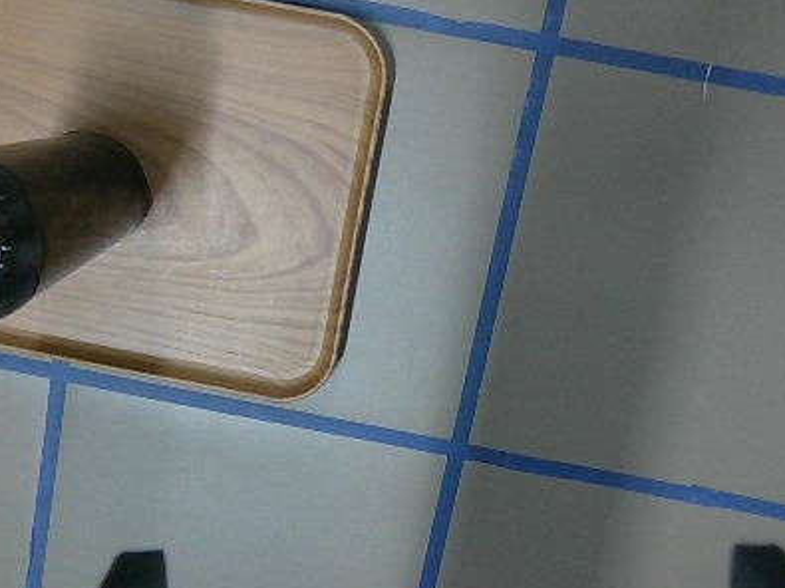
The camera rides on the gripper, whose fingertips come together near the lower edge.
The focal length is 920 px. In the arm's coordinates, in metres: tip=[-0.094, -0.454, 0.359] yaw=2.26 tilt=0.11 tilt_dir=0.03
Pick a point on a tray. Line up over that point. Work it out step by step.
Tray: at (249, 102)
Going straight down, the gripper lands at: (436, 218)
Offset right in the picture ≈ -0.104 m
Offset up in the picture ≈ 0.066 m
Picture right, in the arm's axes = (cos(yaw), sin(yaw)) = (cos(2.26), sin(2.26)) = (-0.636, 0.772)
Picture up, in the arm's axes = (-sin(yaw), cos(yaw)) = (-0.772, -0.636)
Move = offset right · picture right + offset up · picture up = -0.104 · (-0.636, 0.772) + 0.066 · (-0.772, -0.636) = (0.015, -0.122) m
New position = tip + move = (-0.094, -0.454) + (0.015, -0.122) = (-0.079, -0.576) m
Distance to move = √(0.015² + (-0.122)²) = 0.123 m
Lined up to begin with (within 0.02 m)? 0.123 ≥ 0.02, so no
